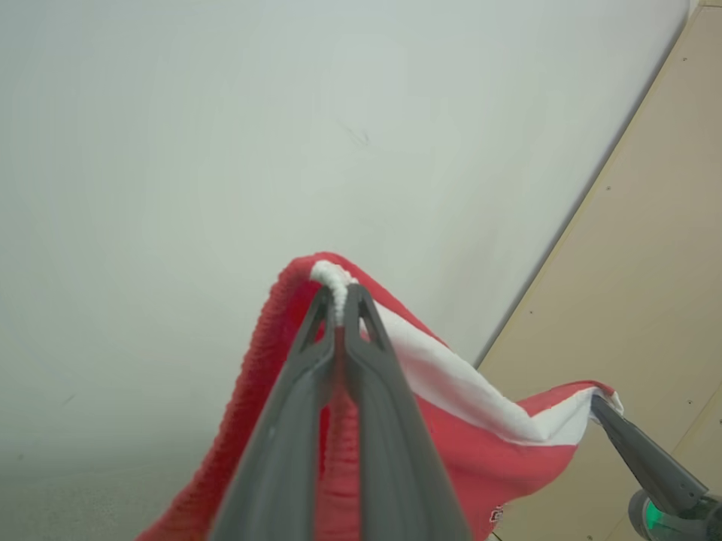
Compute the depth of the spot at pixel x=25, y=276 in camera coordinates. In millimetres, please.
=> That's 374 millimetres.
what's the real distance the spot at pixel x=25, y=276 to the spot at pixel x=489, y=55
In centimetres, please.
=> Around 83.0 centimetres.
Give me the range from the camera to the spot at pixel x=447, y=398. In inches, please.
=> The spot at pixel x=447, y=398 sits about 6.1 inches away.
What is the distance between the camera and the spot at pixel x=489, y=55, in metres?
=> Estimated at 0.725 metres.
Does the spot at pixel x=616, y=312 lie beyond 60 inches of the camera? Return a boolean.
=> False
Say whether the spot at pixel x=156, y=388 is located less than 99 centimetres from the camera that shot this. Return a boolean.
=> True
